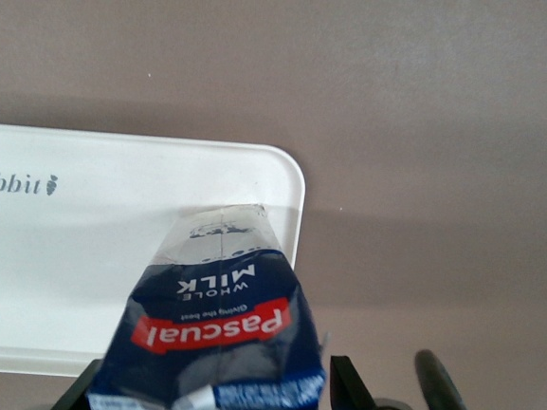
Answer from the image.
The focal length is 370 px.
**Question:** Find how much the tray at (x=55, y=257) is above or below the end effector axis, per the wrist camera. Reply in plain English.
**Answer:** Relative to where the jaws point in the wrist view, the tray at (x=55, y=257) is 2.2 centimetres up.

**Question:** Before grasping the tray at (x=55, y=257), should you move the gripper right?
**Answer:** no

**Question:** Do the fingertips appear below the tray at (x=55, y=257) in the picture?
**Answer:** Yes.

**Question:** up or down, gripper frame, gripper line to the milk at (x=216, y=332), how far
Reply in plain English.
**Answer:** Aligning the fingers with the milk at (x=216, y=332), as seen in the wrist camera, takes a vertical move of 3.1 centimetres up.

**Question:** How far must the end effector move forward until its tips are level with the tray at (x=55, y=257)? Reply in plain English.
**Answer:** The tray at (x=55, y=257) lies ahead of the gripper tips, along the gripper axis, by 13.3 centimetres.

